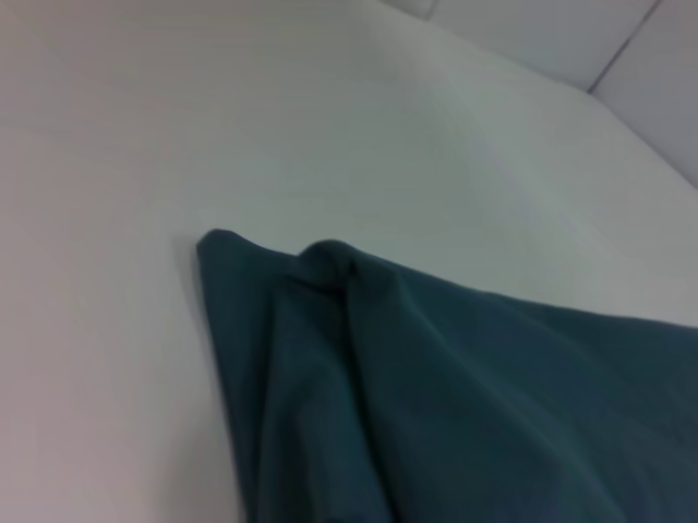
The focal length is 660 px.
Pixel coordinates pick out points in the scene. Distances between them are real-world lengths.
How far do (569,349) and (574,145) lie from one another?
0.517 metres

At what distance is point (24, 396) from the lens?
0.217 m

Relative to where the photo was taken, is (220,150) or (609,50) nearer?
(220,150)

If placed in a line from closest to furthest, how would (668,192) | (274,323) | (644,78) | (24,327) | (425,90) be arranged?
(24,327) < (274,323) < (425,90) < (668,192) < (644,78)

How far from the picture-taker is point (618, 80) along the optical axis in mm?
1186

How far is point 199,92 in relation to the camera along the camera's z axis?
454mm

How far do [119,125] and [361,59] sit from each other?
0.379m

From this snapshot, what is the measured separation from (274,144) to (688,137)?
34.33 inches

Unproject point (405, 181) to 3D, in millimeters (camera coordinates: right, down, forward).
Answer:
(48, -65, 506)

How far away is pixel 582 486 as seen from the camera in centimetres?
29.2

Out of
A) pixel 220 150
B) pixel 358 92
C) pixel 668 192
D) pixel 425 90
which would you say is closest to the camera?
pixel 220 150

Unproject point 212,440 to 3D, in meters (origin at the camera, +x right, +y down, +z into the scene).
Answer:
(-0.046, 0.063, 0.239)

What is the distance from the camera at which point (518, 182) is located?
2.090 ft

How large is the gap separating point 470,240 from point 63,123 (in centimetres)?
27.8

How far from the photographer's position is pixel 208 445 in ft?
0.777

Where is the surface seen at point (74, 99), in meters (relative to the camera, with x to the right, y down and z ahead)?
(-0.147, -0.092, 0.370)

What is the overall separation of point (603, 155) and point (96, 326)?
2.625 feet

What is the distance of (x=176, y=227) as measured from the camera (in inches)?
12.84

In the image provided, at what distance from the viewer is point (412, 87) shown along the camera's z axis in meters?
0.705

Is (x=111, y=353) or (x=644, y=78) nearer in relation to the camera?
(x=111, y=353)

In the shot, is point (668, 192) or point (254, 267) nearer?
point (254, 267)

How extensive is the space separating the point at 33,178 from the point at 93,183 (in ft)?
0.088

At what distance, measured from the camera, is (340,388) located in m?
0.281
